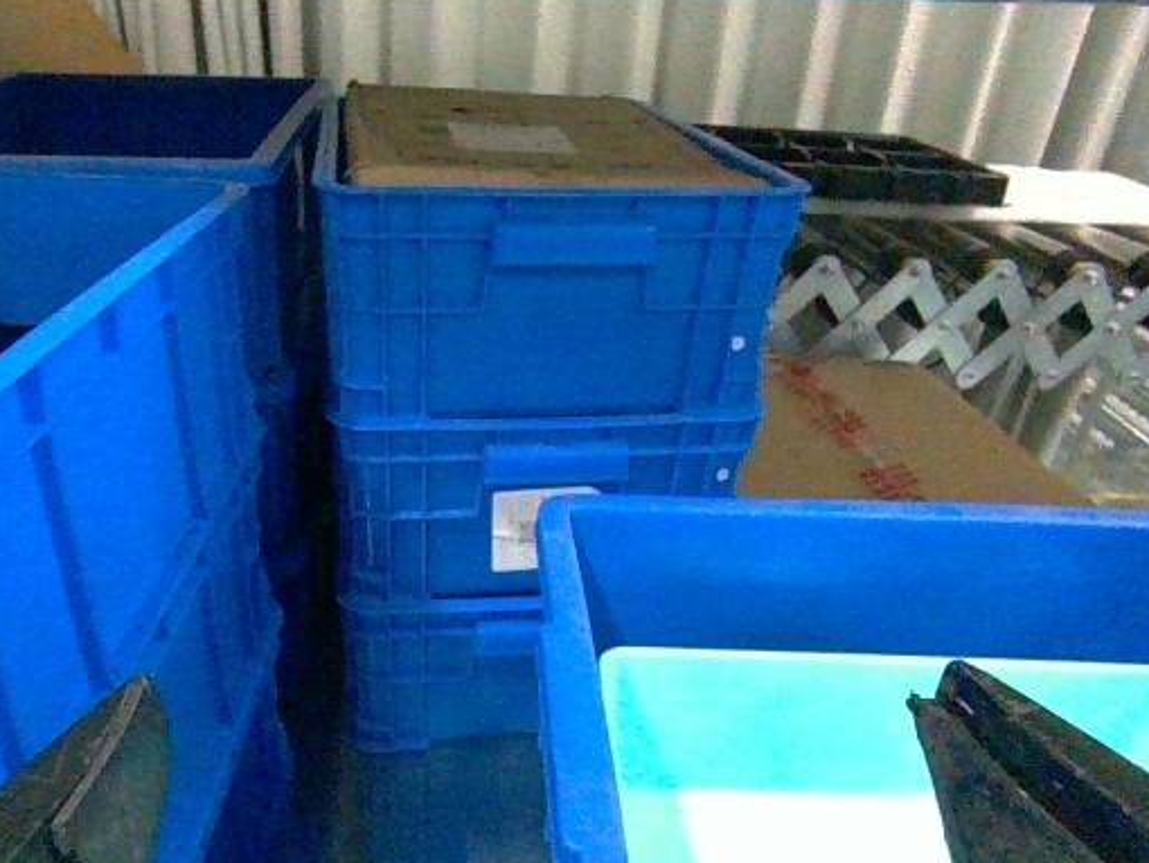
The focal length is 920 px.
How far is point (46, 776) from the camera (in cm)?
8.1
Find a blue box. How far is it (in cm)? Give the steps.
Location: (505, 303)
Opposite edges: (325, 264), (775, 283)
Apparent size = √((775 − 325)² + (283 − 264)²) = 450 px
Actual size ≈ 30.0 cm
Distance from the camera = focal length × actual size / apparent size = 920 × 30.0 / 450 = 61.3 cm
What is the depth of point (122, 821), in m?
0.089
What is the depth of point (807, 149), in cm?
125.7
